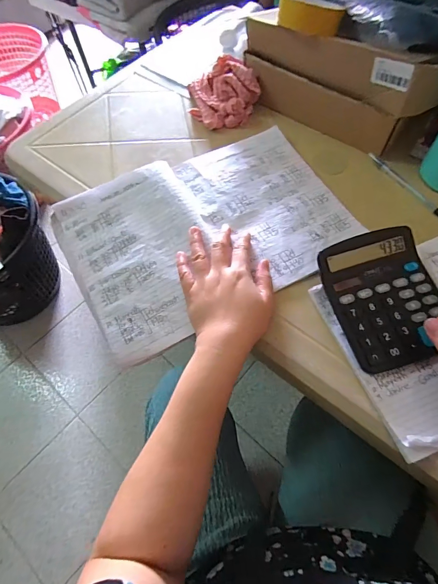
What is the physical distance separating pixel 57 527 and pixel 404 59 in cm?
120.2

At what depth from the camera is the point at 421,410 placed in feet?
1.082

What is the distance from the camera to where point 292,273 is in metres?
0.416

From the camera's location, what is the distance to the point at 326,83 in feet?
1.597

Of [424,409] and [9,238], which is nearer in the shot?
[424,409]

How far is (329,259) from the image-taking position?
38.1cm

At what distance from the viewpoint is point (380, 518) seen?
0.429 meters

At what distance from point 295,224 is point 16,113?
1.194 metres

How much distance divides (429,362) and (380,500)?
21.7 cm

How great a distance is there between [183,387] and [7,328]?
1060 mm

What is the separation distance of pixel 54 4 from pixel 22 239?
0.849 m

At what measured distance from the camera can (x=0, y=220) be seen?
911 mm

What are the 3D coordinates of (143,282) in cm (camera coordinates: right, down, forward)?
(-9.5, -1.3, 42.6)

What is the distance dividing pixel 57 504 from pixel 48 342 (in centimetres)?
48.3

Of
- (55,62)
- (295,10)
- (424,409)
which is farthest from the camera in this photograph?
(55,62)

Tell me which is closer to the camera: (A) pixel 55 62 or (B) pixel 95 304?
(B) pixel 95 304

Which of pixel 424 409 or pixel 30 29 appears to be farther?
pixel 30 29

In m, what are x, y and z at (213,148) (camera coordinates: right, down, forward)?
(-0.009, -0.229, 0.537)

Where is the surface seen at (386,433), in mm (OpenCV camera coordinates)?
(167, 141, 337)

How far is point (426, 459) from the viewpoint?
319 mm

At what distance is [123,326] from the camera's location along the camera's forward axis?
0.414 meters

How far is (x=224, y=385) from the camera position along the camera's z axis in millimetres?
344

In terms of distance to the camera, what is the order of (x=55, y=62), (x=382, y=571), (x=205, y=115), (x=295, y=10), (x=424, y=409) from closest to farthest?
1. (x=424, y=409)
2. (x=382, y=571)
3. (x=295, y=10)
4. (x=205, y=115)
5. (x=55, y=62)
